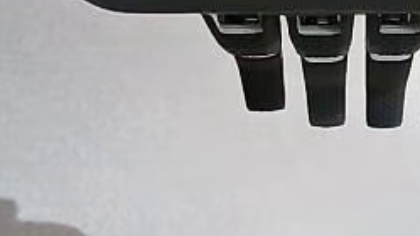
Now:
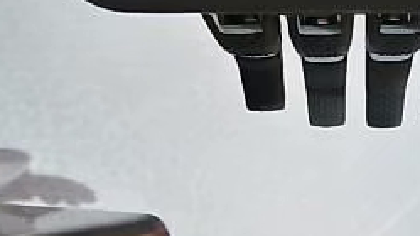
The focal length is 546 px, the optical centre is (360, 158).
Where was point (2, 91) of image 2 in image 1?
out of view
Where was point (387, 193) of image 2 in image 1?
out of view
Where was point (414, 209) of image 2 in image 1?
out of view
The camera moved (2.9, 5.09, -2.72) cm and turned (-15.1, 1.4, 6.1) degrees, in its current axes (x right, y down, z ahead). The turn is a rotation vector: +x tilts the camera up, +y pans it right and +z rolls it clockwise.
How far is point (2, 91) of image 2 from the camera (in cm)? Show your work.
Match in image 1: out of view, so can't triangulate
Depth by eye ≈ 58.9 cm
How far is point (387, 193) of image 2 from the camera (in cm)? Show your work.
Match in image 1: out of view, so can't triangulate
Depth by eye ≈ 107.3 cm
